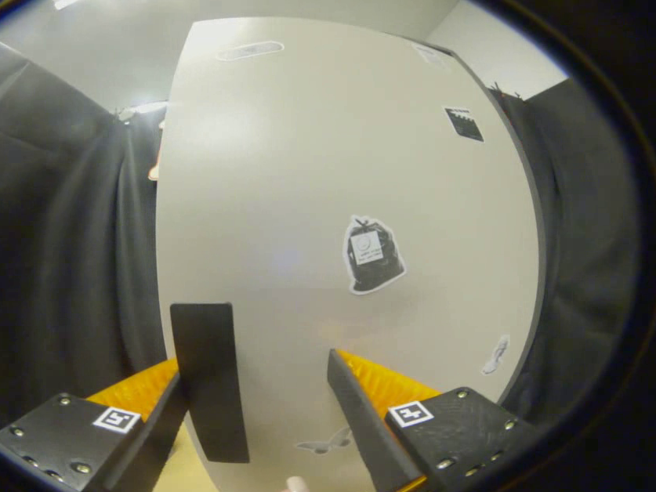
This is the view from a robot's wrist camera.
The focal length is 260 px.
How much greater is the camera distance to the spot at (121,323) than to the spot at (379,374)?
About 53 cm.
What depth does the camera see the cabinet door at (345,198) at?
About 17 cm.
How far is the spot at (121,323) located from the cabinet door at (345,198)?
About 92 cm.
farther from camera: the spot at (315,262) than the spot at (52,331)? True or false?
False.
In this picture, how far from the camera is the spot at (110,255)?
About 65 cm.
What's the spatial distance between the spot at (379,374) and the spot at (315,262)?
About 9 cm.
